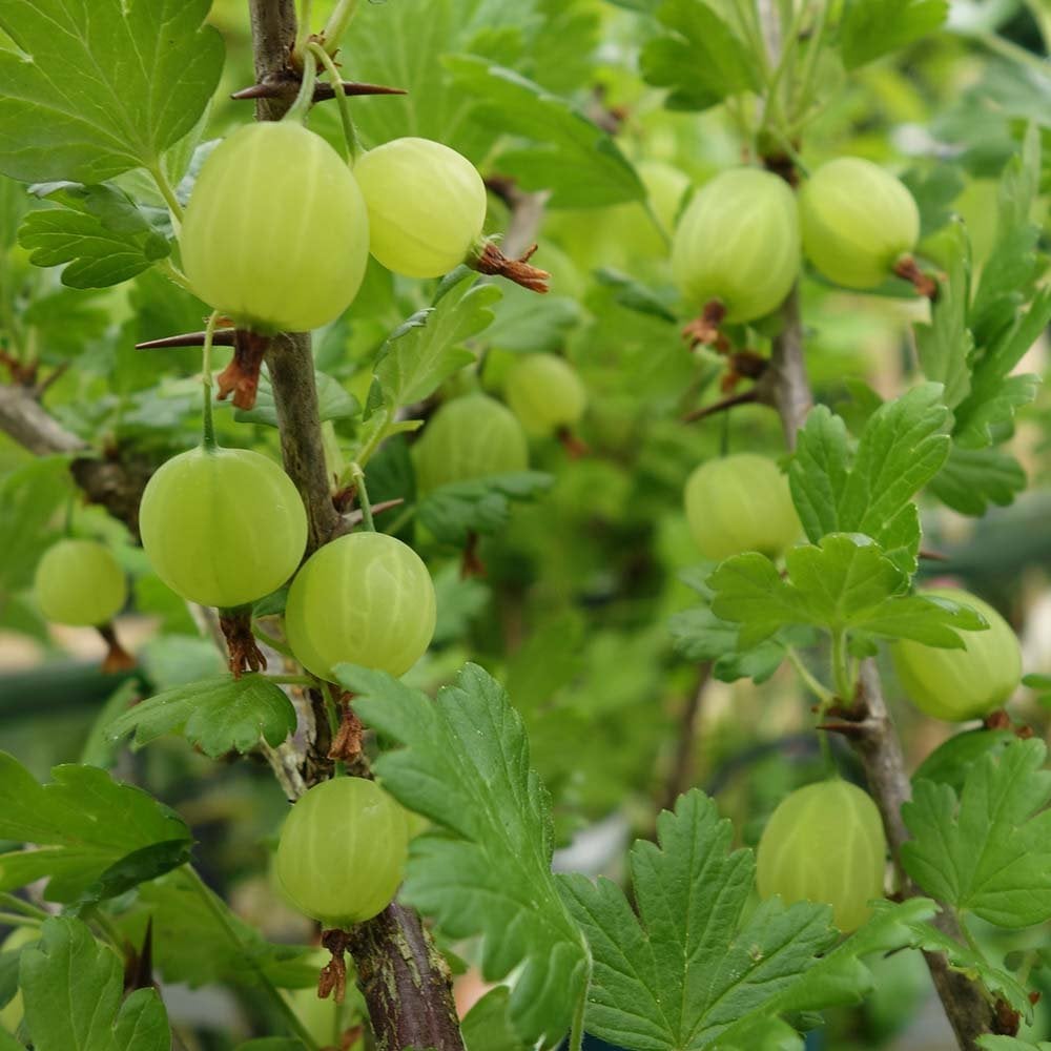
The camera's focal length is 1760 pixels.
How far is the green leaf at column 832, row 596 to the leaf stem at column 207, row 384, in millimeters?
roughly 67 mm
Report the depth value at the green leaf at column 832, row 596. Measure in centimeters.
That's 18.2 cm.
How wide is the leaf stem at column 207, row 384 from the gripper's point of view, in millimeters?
1 mm wide.
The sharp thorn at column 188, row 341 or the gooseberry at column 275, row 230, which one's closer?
The gooseberry.
